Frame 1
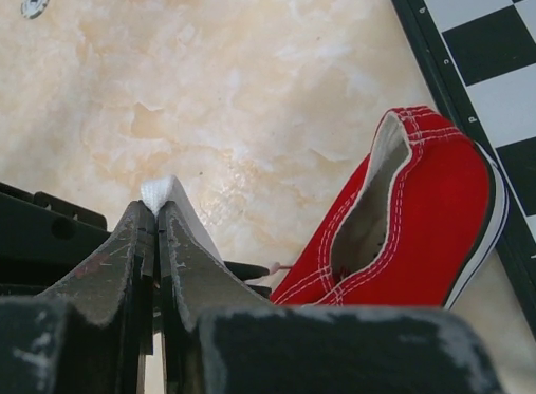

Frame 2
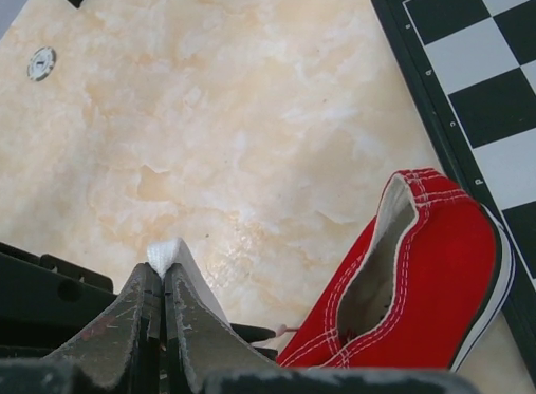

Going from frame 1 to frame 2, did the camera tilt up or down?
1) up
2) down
1

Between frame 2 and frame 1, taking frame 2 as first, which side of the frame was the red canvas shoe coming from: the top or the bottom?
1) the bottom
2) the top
1

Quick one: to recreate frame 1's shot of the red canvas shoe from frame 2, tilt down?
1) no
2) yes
2

